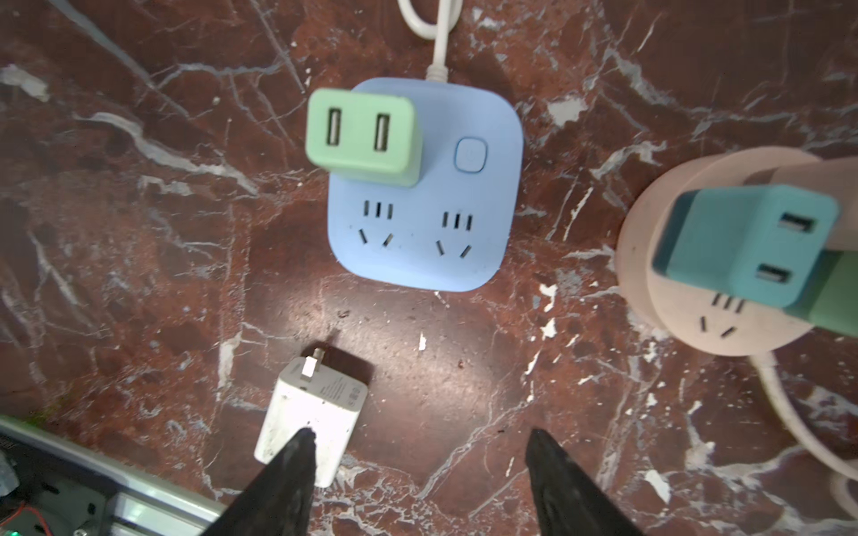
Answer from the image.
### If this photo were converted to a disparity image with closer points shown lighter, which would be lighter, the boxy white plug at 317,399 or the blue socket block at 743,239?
The blue socket block.

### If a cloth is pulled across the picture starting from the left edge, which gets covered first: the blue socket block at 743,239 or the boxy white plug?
The boxy white plug.

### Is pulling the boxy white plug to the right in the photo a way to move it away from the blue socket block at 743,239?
No.

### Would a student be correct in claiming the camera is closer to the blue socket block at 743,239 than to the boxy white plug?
Yes.

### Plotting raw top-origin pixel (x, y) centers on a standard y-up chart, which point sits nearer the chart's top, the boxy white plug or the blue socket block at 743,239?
The boxy white plug.

